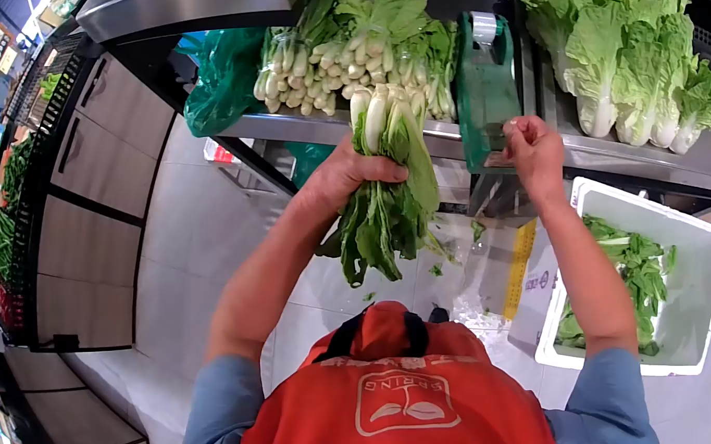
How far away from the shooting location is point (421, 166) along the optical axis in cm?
32.5

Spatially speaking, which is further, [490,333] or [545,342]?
[490,333]

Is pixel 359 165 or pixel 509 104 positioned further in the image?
pixel 509 104

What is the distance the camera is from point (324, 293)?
1.369 m

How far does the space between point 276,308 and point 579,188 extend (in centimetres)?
67.6

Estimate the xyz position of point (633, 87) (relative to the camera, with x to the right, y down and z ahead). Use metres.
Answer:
(0.494, -0.237, 0.372)

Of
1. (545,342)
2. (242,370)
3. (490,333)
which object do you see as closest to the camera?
(242,370)

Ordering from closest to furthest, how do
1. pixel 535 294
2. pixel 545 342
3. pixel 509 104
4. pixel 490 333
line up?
pixel 509 104, pixel 545 342, pixel 535 294, pixel 490 333

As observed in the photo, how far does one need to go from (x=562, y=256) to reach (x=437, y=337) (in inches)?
9.02

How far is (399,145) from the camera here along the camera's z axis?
11.86 inches

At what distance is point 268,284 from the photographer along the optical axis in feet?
1.127

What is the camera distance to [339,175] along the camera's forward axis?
1.077 ft

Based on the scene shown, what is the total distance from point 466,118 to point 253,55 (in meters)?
0.447

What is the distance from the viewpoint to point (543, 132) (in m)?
0.334

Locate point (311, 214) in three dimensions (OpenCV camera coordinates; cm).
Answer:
(-4.8, -0.7, 34.3)

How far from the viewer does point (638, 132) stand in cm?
42.7

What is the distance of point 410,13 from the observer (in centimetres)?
46.5

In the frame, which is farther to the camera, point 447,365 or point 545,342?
point 545,342

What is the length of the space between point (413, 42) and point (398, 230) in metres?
0.367

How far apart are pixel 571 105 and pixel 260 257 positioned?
625mm

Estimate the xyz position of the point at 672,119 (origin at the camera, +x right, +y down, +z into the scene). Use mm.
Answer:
(658, -206, 392)

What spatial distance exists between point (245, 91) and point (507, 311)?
121.5 centimetres

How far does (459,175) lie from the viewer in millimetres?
1341
